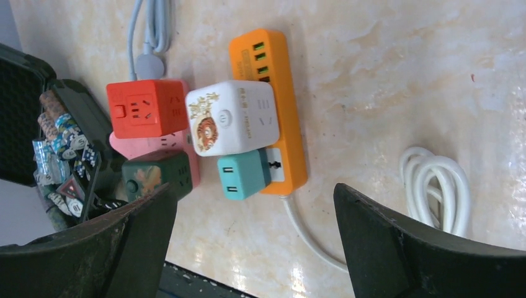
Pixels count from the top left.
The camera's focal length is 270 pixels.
the green cube at x=155, y=177 depth from viewpoint:
29.0 cm
the red cube socket at x=146, y=108 approach depth from fingertips:
13.0 cm
the red cube socket at x=146, y=108 left or right of hand:
left
the pink strip at x=195, y=169 left or right of hand:
left
the pink strip at x=195, y=169 depth estimate:
36.3 cm
